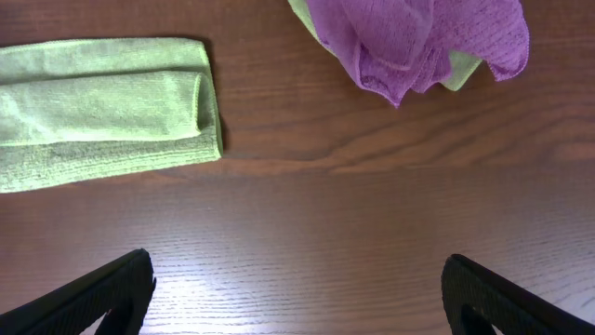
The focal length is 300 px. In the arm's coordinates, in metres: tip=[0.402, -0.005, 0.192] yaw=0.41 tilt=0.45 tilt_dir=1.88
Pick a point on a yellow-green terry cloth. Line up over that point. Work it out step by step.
Yellow-green terry cloth: at (110, 114)
Where the gripper would land: (285, 205)
Offset right in the image ≈ -0.157 m
Offset up in the image ≈ 0.082 m
Image right, in the arm's axes = (cos(yaw), sin(yaw)) = (cos(0.41), sin(0.41)) = (0.917, 0.399)
Image up, in the arm's axes = (-sin(yaw), cos(yaw)) = (-0.399, 0.917)
Move = offset right × image right + offset up × image up = -0.157 × (0.917, 0.399) + 0.082 × (-0.399, 0.917) = (-0.177, 0.013) m
Goal = tip + move = (0.402, -0.005) + (-0.177, 0.013) = (0.225, 0.008) m
Length of the move = √((-0.177)² + 0.013²) = 0.177 m
Lined up before moving (within 0.02 m)? 0.177 ≥ 0.02, so no
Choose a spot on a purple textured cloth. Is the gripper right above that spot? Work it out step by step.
Purple textured cloth: at (391, 37)
Where the gripper would land: (285, 205)
Offset right in the image ≈ 0.073 m
Offset up in the image ≈ 0.128 m
Image right, in the arm's axes = (cos(yaw), sin(yaw)) = (cos(0.41), sin(0.41)) = (0.917, 0.399)
Image up, in the arm's axes = (-sin(yaw), cos(yaw)) = (-0.399, 0.917)
Move = offset right × image right + offset up × image up = 0.073 × (0.917, 0.399) + 0.128 × (-0.399, 0.917) = (0.016, 0.147) m
Goal = tip + move = (0.402, -0.005) + (0.016, 0.147) = (0.418, 0.142) m
Length of the move = √(0.016² + 0.147²) = 0.148 m
Lined up (within 0.02 m)? 0.148 ≥ 0.02, so no
